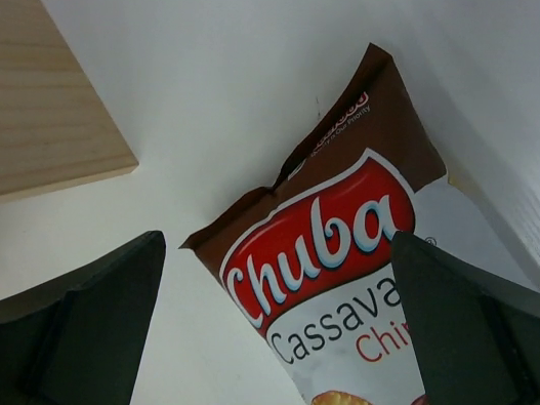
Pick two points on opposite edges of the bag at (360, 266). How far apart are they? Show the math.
Actual size ≈ 12.9 cm
Opposite edges: (266, 339), (458, 191)
Apparent size = √((458 - 266)² + (339 - 191)²) = 242 px
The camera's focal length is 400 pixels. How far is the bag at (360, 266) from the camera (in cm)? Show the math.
Distance = focal length · actual size / apparent size = 400 · 12.9 / 242 = 21.3 cm
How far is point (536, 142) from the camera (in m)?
0.210
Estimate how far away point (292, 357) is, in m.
0.213
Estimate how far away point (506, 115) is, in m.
0.213
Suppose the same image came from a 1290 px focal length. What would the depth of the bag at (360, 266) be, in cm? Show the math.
Distance = focal length · actual size / apparent size = 1290 · 12.9 / 242 = 68.8 cm
